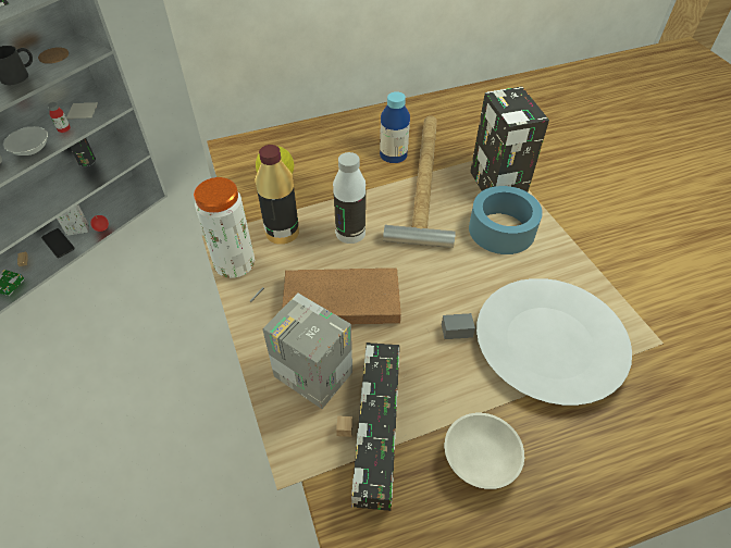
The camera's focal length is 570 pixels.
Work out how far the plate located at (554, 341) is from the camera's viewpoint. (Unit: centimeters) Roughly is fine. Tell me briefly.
Depth: 78 cm.
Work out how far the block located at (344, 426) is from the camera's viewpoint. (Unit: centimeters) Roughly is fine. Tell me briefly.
Depth: 69 cm.
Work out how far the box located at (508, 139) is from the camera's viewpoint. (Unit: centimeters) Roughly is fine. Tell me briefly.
Depth: 85 cm.
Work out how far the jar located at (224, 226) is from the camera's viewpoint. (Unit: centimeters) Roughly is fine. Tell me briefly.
Depth: 77 cm.
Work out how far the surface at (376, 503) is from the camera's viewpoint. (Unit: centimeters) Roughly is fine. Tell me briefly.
Depth: 63 cm.
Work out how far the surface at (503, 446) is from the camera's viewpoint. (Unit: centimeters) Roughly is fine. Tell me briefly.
Depth: 69 cm.
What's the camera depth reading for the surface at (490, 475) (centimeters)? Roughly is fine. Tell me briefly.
67 cm, roughly.
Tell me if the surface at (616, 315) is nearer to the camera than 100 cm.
yep
